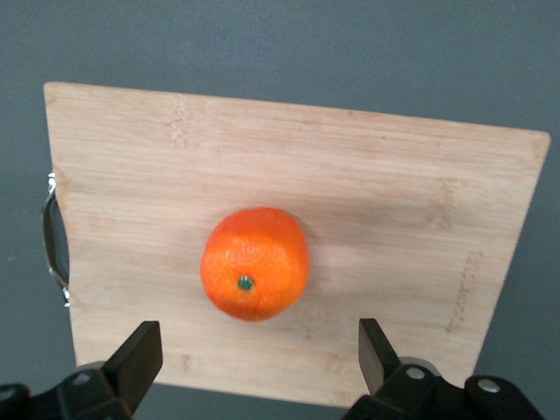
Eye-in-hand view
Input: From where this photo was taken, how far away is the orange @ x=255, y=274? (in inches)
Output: 7.6
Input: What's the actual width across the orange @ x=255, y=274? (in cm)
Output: 6.6
